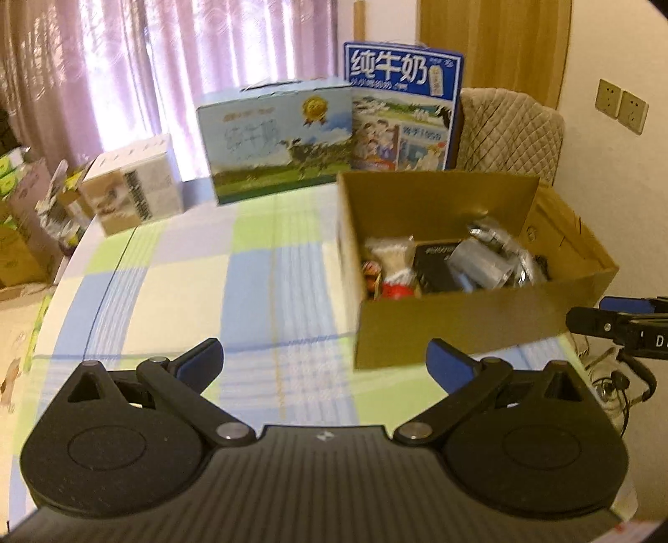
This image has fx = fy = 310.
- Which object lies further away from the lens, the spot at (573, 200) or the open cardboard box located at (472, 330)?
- The spot at (573, 200)
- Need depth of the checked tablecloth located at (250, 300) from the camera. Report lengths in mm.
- Roughly 414 mm
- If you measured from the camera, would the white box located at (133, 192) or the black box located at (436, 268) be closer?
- The black box
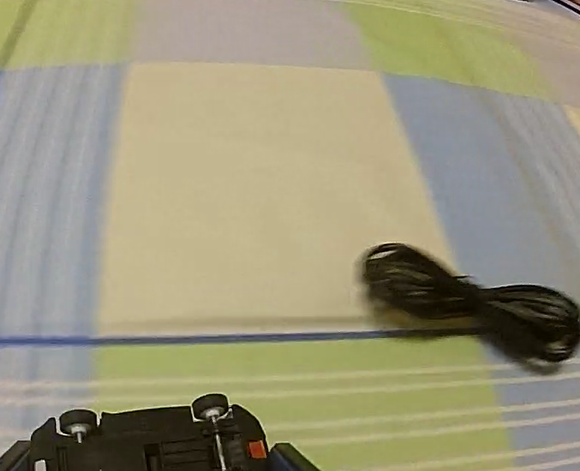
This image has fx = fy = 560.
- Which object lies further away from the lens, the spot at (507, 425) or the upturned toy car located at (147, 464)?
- The spot at (507, 425)
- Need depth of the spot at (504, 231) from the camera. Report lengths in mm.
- Roughly 257 mm
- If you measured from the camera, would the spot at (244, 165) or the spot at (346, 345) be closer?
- The spot at (346, 345)
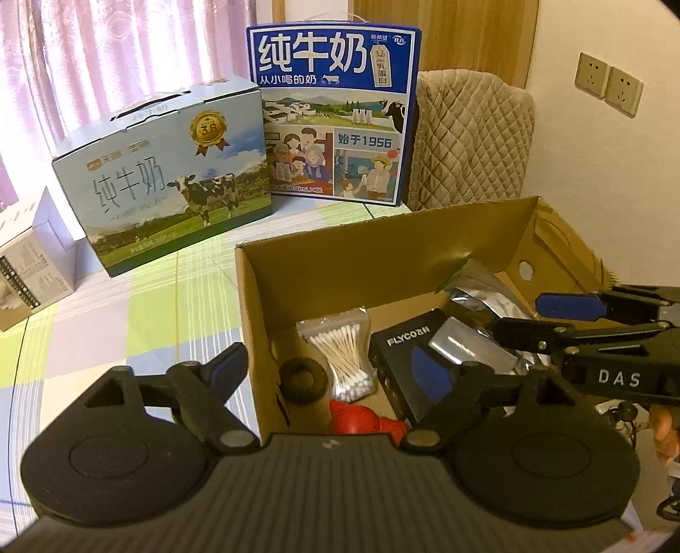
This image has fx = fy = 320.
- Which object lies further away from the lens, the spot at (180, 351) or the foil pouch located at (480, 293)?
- The spot at (180, 351)
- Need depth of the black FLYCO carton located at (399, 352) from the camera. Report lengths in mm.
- Roughly 275 mm
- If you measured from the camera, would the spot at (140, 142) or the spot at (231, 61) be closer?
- The spot at (140, 142)
